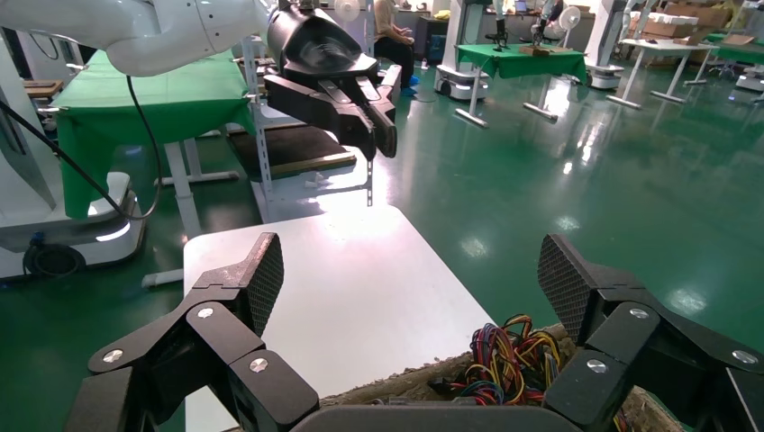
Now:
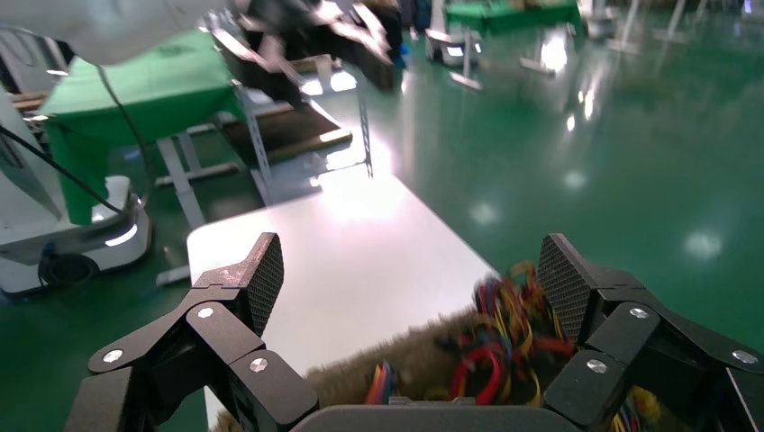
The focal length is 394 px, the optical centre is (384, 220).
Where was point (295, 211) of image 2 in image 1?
[292, 227]
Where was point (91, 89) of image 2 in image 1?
[107, 87]
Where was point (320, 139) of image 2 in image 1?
[324, 158]
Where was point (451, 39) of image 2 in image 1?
[461, 74]
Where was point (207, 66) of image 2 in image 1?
[224, 77]
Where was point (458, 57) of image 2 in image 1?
[465, 91]
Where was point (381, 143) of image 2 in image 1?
[383, 170]
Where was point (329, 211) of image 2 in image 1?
[326, 233]
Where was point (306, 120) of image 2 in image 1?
[313, 138]
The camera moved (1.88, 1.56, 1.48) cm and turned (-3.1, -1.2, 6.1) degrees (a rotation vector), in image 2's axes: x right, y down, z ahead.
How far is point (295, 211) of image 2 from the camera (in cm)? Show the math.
Match in image 1: (292, 227)
Lens distortion: small
With the camera's turn undone = (292, 227) rotated by (3.1, 1.2, -6.1) degrees = (301, 215)
Disparity in x = 301 - 295 = 6 px, too small to triangulate
Depth ≈ 105.5 cm
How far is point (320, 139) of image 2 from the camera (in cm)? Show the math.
Match in image 1: (324, 158)
Lens distortion: small
With the camera's turn undone = (324, 158) rotated by (3.1, 1.2, -6.1) degrees = (324, 143)
Disparity in x = 324 - 320 = 4 px, too small to triangulate
Depth ≈ 181.3 cm
